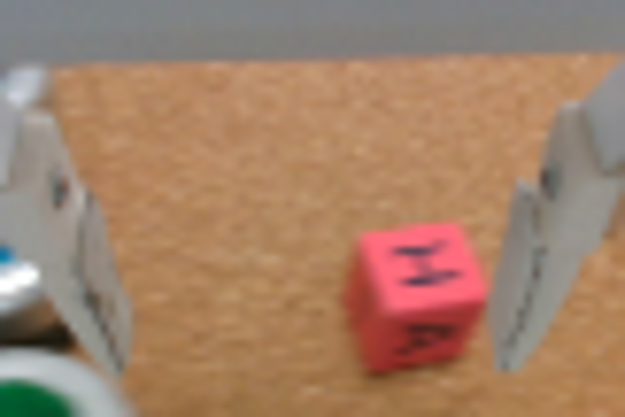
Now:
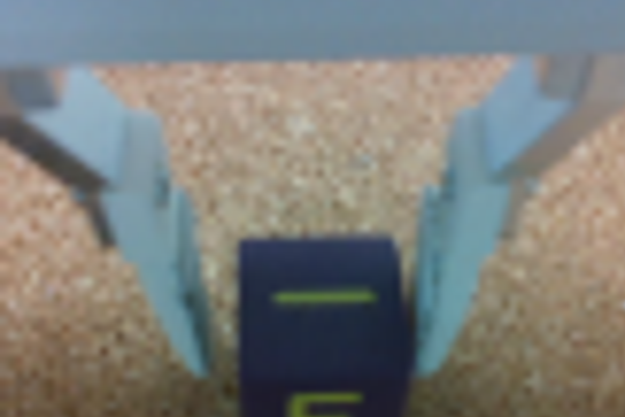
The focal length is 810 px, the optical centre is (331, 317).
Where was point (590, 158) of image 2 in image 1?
out of view
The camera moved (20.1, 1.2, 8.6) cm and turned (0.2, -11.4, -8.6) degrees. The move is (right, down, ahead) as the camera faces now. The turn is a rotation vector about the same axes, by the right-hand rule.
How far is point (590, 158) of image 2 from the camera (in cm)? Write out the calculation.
In image 1: out of view, so can't triangulate
Depth by eye: about 24.4 cm
